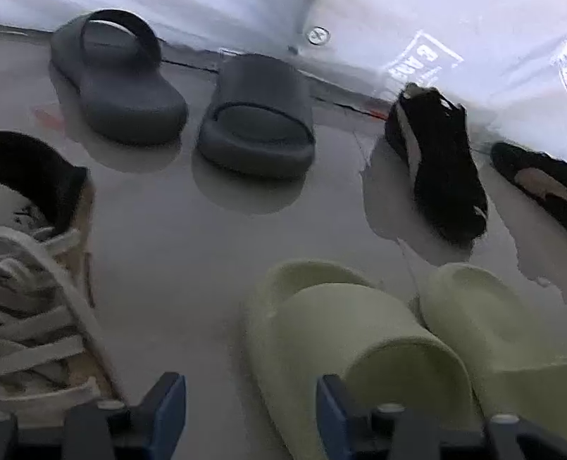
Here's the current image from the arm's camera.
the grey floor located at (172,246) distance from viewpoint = 37.8 centimetres
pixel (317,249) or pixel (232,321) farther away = pixel (317,249)
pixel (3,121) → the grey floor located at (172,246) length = 22.5 centimetres
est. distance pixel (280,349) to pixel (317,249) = 16.7 centimetres
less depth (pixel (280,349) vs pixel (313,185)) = pixel (280,349)
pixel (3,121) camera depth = 43.9 centimetres
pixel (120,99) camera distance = 46.2 centimetres
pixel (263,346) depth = 29.2 centimetres
